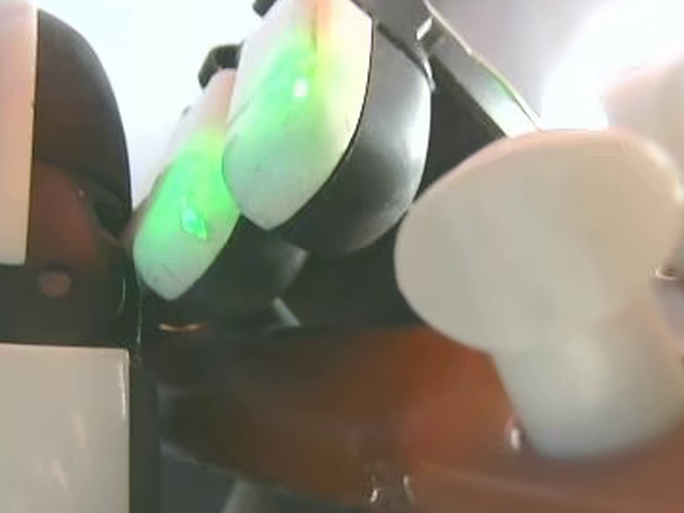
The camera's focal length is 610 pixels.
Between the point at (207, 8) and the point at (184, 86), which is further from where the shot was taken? the point at (184, 86)
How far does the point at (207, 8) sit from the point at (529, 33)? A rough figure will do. 196 mm
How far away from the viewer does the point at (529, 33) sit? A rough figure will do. 382 mm
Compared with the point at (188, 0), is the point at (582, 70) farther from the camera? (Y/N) Y
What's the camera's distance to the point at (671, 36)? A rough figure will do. 328 mm
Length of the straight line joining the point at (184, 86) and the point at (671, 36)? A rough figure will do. 275 mm
